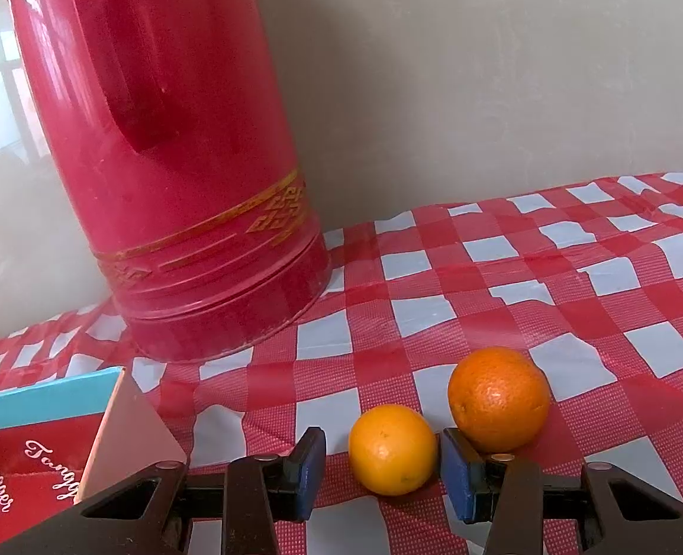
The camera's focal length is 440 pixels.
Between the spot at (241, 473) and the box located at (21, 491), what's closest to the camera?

the spot at (241, 473)

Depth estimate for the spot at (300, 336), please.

0.241 m

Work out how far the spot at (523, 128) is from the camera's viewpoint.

0.339 m

